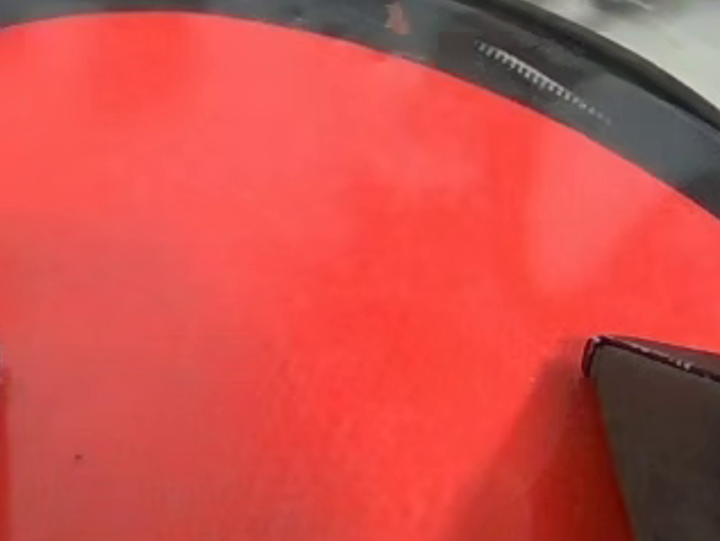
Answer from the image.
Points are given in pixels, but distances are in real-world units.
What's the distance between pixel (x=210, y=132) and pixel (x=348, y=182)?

Around 0.8 inches, point to point.

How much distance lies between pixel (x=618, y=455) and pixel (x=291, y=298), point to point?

About 1.7 inches.

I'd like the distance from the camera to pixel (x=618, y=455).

4.0 inches or so.

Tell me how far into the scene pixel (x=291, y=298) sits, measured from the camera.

Somewhere near 4.5 inches.

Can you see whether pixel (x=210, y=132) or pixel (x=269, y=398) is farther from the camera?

Pixel (x=210, y=132), it's more distant.

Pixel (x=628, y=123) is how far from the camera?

It's about 5.5 inches away.

